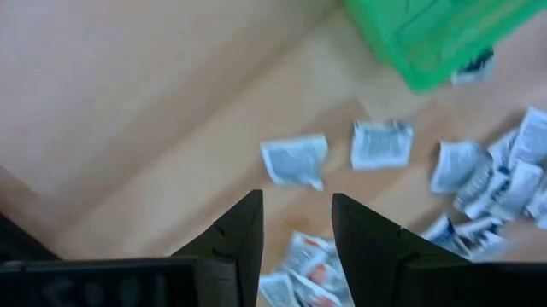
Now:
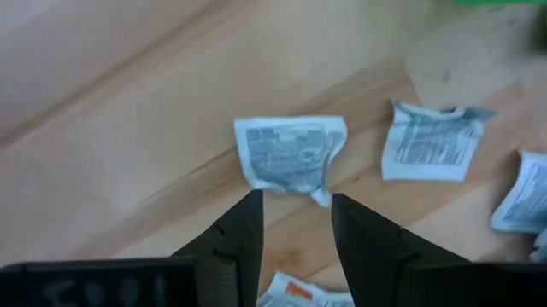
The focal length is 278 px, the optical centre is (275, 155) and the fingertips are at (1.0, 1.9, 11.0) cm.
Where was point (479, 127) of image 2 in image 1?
[410, 132]
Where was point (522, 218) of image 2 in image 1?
[447, 184]
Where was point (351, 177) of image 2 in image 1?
[334, 170]
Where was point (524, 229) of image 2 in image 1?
[450, 191]
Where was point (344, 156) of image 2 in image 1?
[327, 158]
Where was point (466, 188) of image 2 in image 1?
[409, 169]
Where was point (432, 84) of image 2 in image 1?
[377, 109]
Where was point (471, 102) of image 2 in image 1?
[403, 117]
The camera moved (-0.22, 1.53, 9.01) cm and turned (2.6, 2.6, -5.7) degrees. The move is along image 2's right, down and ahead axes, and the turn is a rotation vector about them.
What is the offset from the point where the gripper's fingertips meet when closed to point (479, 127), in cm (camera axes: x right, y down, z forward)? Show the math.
In image 1: (410, 132)
Lens distortion: small
Without the rotation = (410, 132) rotated by (-2.6, -2.6, 5.7) degrees = (395, 158)
Parallax in x = 395 - 479 = -84 px
Pixels from centre = 395 - 275 = 120 px
Depth = (focal length * move right - pixels from centre * move ahead) / parallax = (278 * (-0.22) - 120 * 9.01) / (-84) = (-61.16 - 1081.2) / (-84) = -1142.36 / (-84) = 13.6 cm
Right of the camera = (x - centre x) * depth / focal length = (479 - 275) * 13.6 / 278 = 10.0 cm
Down from the camera = (y - centre y) * depth / focal length = (127 - 155) * 13.6 / 278 = -1.4 cm
Offset = (right, down, depth) - fingertips = (10.0, -1.4, 13.6) - (1.0, 1.9, 11.0) = (9.0, -3.3, 2.6) cm
Is that point where the fingertips would close? no
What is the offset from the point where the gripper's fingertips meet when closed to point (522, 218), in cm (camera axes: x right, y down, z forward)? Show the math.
In image 1: (447, 184)
Lens distortion: small
Without the rotation = (447, 184) rotated by (-2.6, -2.6, 5.7) degrees = (427, 212)
Parallax in x = 427 - 522 = -95 px
Pixels from centre = 427 - 275 = 152 px
Depth = (focal length * move right - pixels from centre * move ahead) / parallax = (278 * (-0.22) - 152 * 9.01) / (-95) = (-61.16 - 1369.52) / (-95) = -1430.68 / (-95) = 15.1 cm
Right of the camera ≈ 13.6 cm
Down from the camera ≈ 3.5 cm
Offset = (right, down, depth) - fingertips = (13.6, 3.5, 15.1) - (1.0, 1.9, 11.0) = (12.6, 1.6, 4.1) cm
Is that point where the fingertips would close? no
